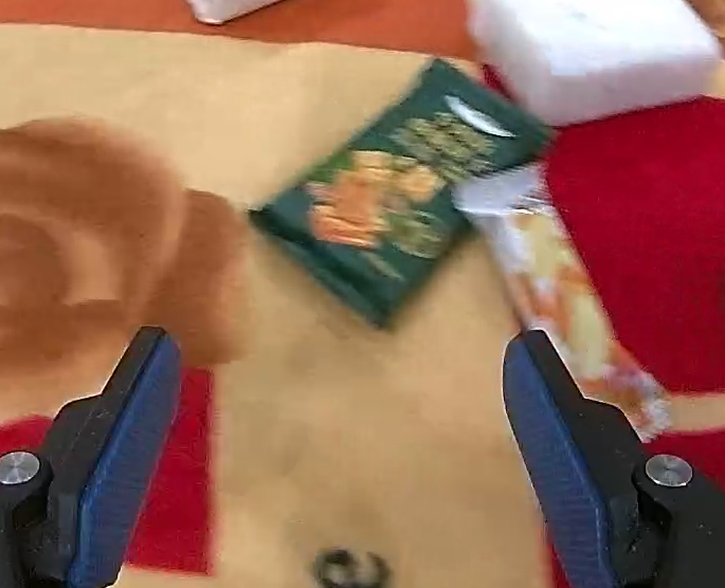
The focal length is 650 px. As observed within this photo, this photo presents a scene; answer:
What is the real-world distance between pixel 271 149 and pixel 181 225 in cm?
3.9

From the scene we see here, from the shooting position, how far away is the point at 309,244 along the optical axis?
0.176 metres

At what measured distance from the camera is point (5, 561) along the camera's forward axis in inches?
2.50

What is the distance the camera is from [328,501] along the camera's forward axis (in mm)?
155

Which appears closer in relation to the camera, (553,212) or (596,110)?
(553,212)

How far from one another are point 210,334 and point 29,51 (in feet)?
0.442

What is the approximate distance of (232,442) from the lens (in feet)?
0.519

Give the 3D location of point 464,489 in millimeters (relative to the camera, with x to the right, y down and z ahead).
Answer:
(25, 50, 159)

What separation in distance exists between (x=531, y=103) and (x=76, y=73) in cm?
15.9

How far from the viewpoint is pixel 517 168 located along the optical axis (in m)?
0.196

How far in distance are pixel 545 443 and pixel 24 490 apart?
0.076 meters

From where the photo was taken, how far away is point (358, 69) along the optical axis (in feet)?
0.719

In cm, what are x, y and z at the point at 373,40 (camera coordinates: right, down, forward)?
(0.4, -9.2, 22.7)

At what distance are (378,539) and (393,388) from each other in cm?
4.0

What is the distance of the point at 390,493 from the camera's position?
0.157m

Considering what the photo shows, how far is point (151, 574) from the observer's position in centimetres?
14.1

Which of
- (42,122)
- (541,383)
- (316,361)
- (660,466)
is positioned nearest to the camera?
(660,466)

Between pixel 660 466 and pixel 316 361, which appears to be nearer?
pixel 660 466

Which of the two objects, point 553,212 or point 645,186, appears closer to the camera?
point 553,212

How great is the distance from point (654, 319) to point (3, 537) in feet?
0.591

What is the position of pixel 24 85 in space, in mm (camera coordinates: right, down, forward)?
(-120, -71, 201)

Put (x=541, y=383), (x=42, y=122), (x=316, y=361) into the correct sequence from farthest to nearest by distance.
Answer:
(x=42, y=122) → (x=316, y=361) → (x=541, y=383)

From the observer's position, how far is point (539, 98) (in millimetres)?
203
